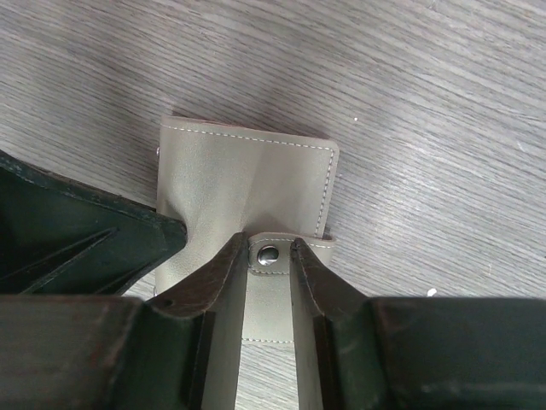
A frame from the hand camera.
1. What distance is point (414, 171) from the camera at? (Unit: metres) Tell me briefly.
From the lens, point (414, 171) is about 0.151 m away.
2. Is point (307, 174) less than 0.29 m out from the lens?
Yep
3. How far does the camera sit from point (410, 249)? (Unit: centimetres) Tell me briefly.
The camera is separated from point (410, 249) by 16.3 cm.
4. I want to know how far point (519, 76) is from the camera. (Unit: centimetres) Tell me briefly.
From the lens, point (519, 76) is about 13.6 cm away.
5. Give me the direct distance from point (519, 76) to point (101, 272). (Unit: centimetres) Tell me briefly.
Taking depth into account, point (519, 76) and point (101, 272) are 18.3 cm apart.
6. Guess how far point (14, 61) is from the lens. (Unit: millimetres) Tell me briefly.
Measured from the camera, point (14, 61) is 152 mm away.
